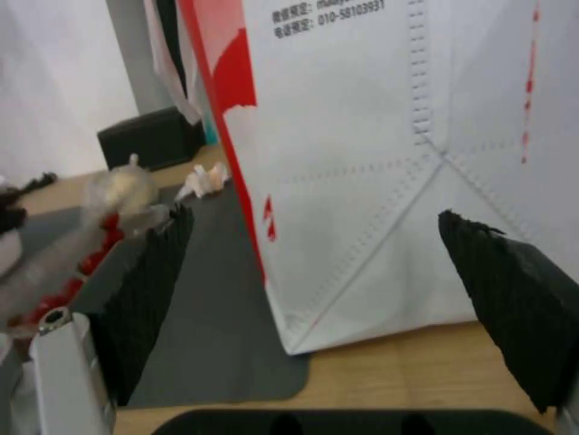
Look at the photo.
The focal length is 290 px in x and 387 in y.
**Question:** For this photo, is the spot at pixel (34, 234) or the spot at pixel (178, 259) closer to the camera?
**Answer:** the spot at pixel (178, 259)

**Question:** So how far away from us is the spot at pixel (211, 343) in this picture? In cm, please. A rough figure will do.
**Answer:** 26 cm

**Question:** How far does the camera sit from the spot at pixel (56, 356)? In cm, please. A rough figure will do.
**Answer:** 6 cm

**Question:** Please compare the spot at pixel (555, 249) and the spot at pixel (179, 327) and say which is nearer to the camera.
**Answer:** the spot at pixel (555, 249)

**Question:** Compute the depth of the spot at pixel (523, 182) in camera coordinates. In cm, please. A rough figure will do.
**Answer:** 16 cm

